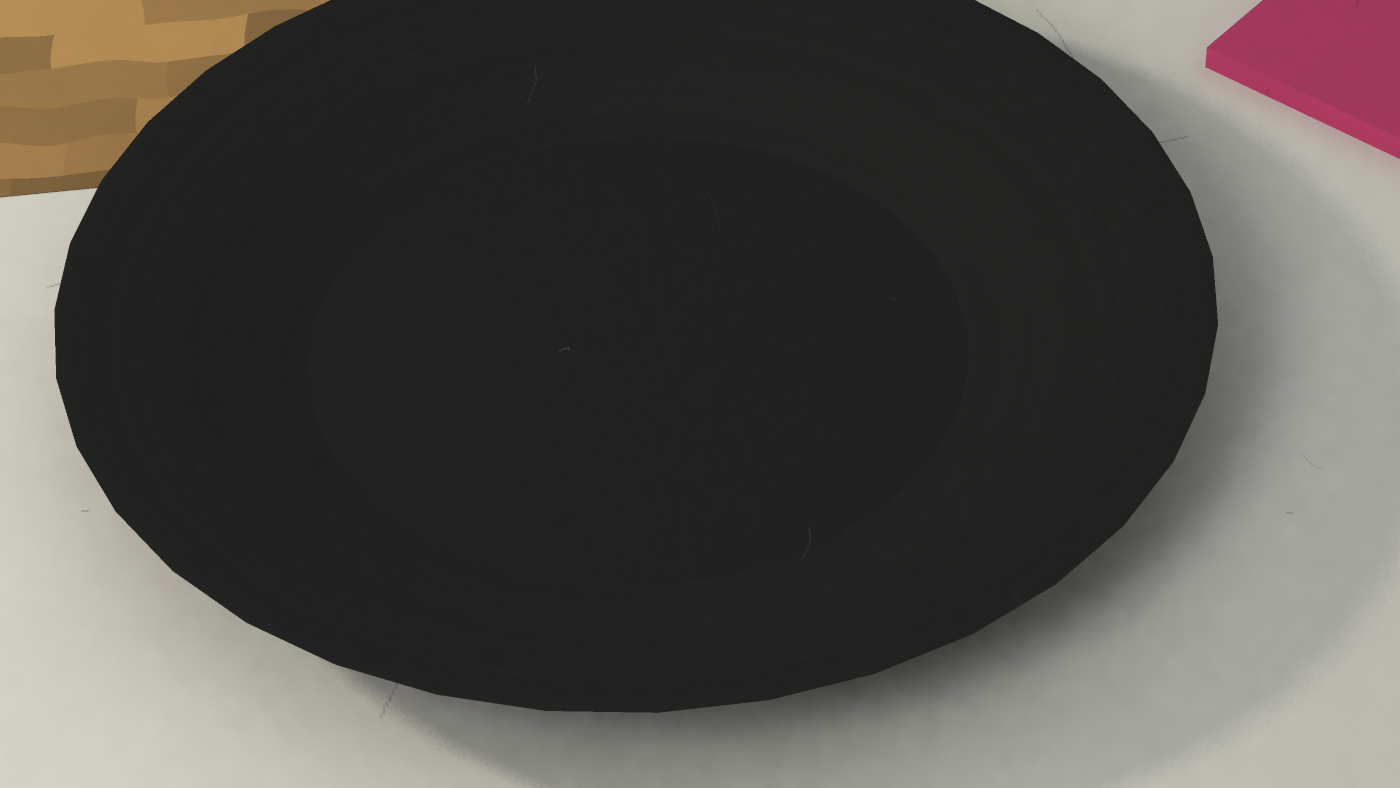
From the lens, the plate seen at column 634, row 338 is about 96 cm away.
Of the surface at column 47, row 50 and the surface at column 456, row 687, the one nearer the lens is the surface at column 456, row 687.
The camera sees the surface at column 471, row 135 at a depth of 101 cm.
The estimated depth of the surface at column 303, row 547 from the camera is 90 cm.
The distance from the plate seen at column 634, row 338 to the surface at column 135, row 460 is 13 cm.
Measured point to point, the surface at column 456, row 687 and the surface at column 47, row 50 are 28 cm apart.
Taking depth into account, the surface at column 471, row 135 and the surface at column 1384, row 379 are 23 cm apart.
